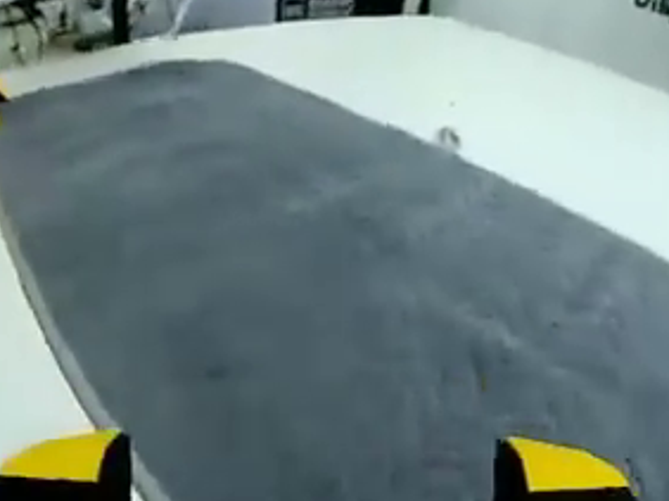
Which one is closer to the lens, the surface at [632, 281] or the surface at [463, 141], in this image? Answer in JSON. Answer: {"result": "surface at [632, 281]"}
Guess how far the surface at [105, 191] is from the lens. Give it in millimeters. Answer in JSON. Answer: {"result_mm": 316}
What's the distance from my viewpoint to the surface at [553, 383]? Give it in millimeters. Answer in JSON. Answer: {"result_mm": 211}
